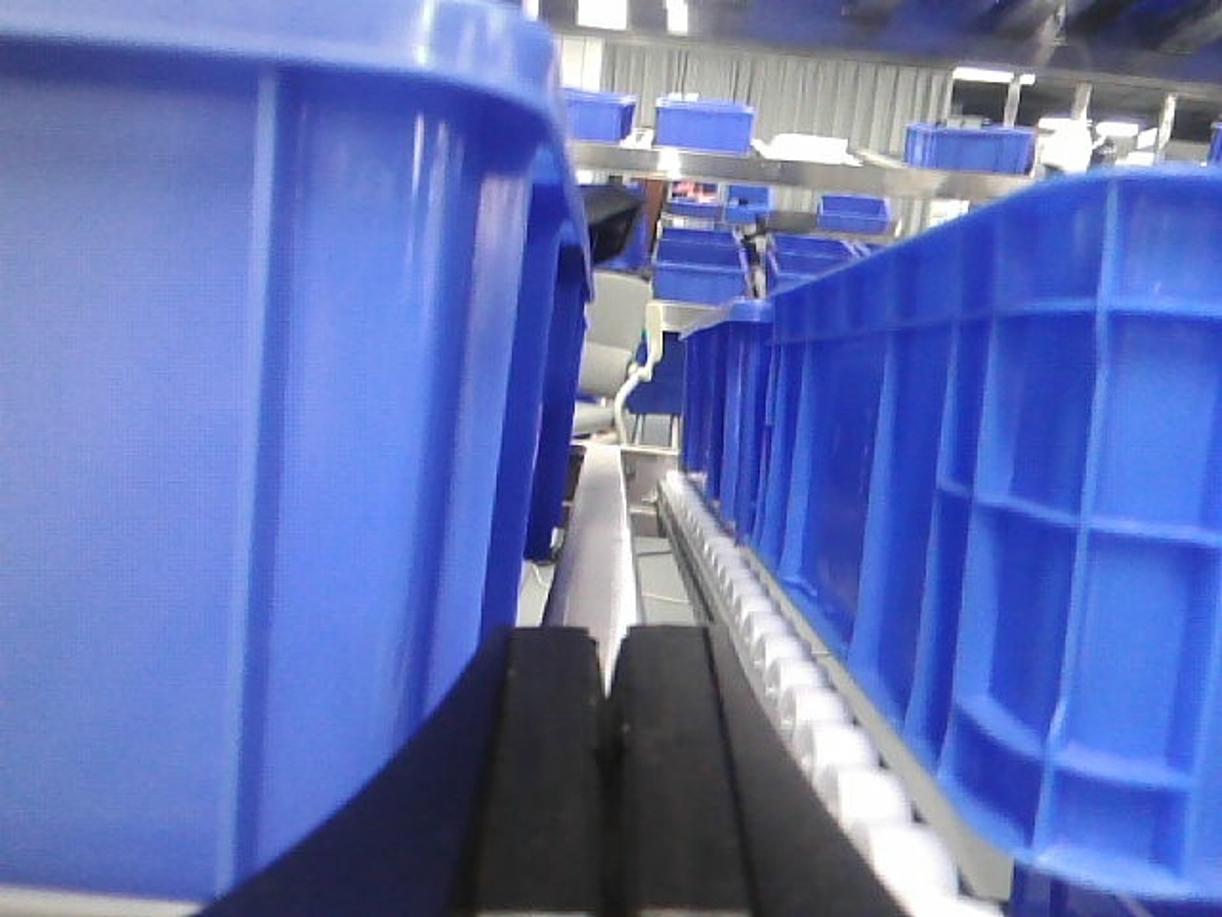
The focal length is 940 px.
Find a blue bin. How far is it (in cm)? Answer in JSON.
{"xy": [990, 530], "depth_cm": 24.1}
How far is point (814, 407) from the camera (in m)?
0.458
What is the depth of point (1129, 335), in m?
0.207
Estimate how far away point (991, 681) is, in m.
0.243
